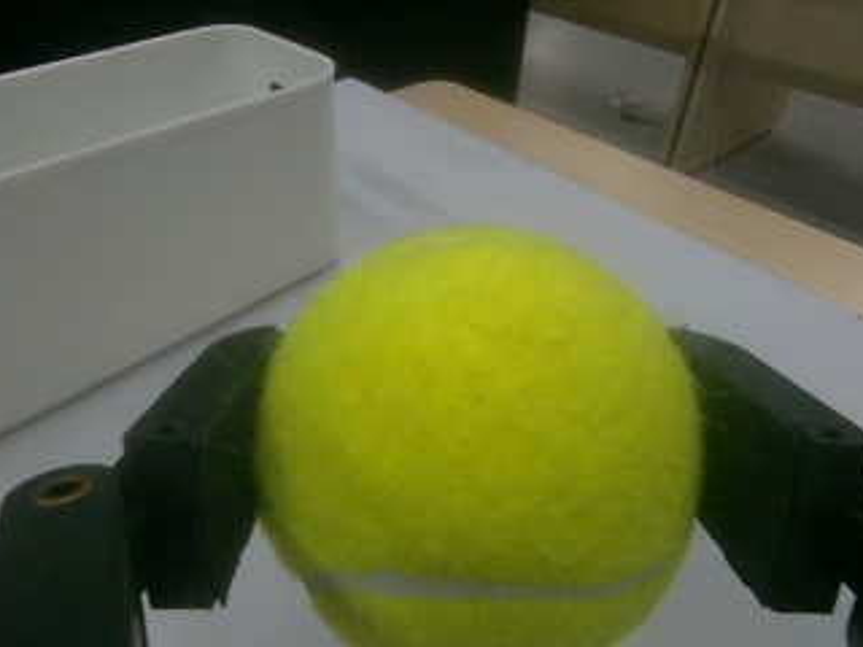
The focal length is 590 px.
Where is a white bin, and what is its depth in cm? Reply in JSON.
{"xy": [93, 195], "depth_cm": 19.5}
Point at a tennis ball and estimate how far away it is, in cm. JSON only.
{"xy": [481, 438], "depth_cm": 6.0}
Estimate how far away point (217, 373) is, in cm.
7.0
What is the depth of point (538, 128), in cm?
47.6
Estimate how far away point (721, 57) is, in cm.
145.3
